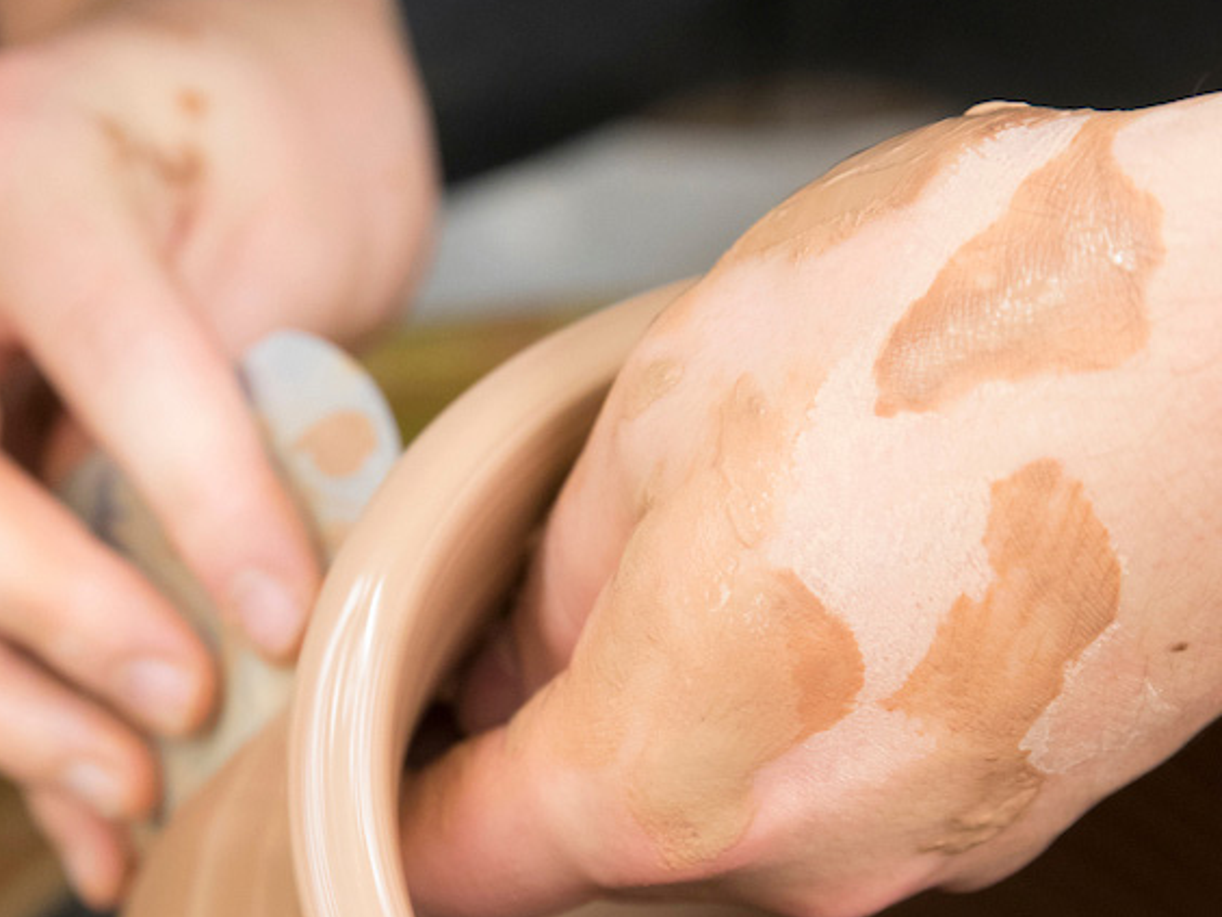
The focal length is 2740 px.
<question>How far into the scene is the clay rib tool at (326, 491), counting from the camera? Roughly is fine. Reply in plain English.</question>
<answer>The clay rib tool at (326, 491) sits about 43 cm away.</answer>
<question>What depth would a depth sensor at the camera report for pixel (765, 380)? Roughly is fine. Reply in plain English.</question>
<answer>Its depth is about 34 cm.</answer>
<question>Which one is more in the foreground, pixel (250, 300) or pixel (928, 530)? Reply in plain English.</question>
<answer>Pixel (928, 530) is nearer.</answer>
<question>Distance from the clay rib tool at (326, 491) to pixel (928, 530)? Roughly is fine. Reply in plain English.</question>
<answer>It's about 12 cm.</answer>
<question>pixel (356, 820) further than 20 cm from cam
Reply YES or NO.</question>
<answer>YES</answer>
